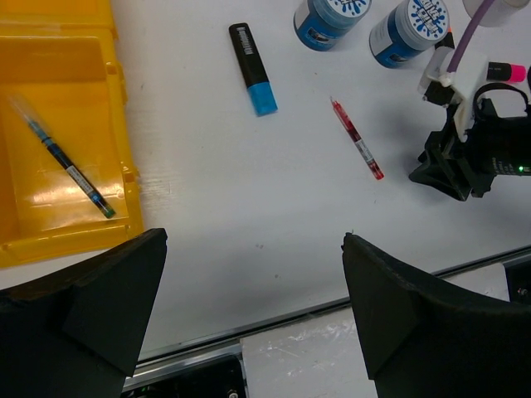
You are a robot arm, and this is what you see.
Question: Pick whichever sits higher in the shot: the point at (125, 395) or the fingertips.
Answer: the fingertips

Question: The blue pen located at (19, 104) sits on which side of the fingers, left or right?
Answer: left

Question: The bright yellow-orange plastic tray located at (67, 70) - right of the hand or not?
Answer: no

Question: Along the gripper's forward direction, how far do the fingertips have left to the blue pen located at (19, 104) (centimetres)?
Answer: 17.7 cm

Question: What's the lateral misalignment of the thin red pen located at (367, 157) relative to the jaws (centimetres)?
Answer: 13.5 cm to the right

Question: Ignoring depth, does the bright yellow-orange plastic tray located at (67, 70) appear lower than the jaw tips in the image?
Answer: no

